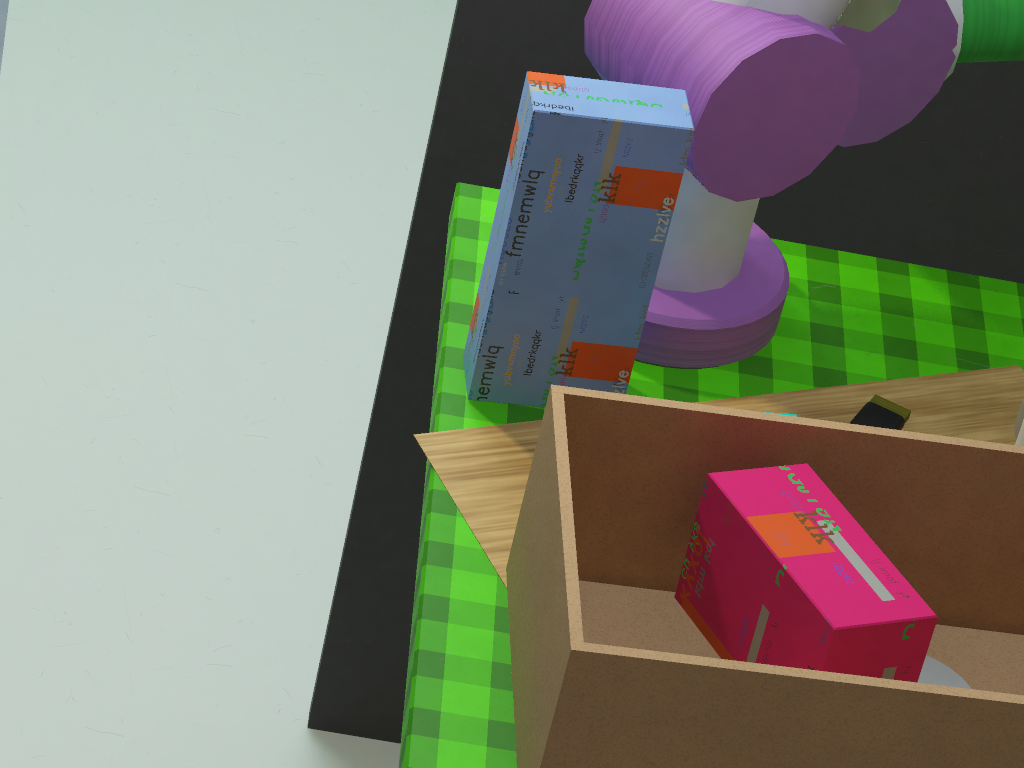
- Not the pixel distance, the real one: how far is point column 265, row 111 from the box at column 576, row 237?
- 4.8 ft or so.
- Give me the depth of point column 265, row 111.
- It's roughly 10.9 ft from the lens.
- What distance is the box at column 576, row 237 from the camera at?
- Roughly 6.1 ft from the viewpoint.
- From the camera's point of view, which is nearer: point column 818, row 346 or point column 956, row 735?
- Point column 956, row 735 is closest.
- Point column 851, row 555 nearer to the lens than point column 873, row 416? Yes or no?
- yes
